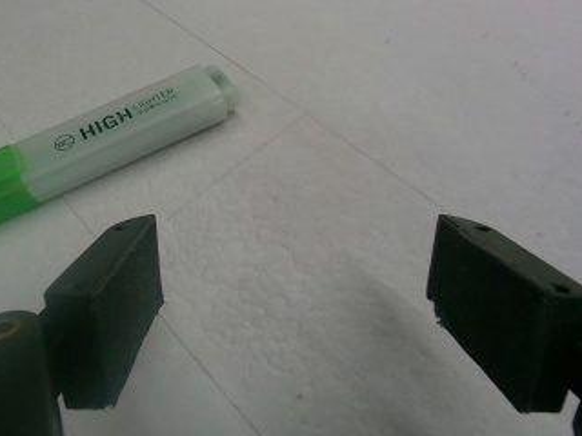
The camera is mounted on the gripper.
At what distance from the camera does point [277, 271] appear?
5.0 in
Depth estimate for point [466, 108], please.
6.6 in
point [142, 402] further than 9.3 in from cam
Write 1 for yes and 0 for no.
0
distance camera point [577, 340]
2.6 in
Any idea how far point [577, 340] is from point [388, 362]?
2.2 in
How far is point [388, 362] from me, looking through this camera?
4.5 in
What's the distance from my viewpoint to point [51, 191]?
5.1 in
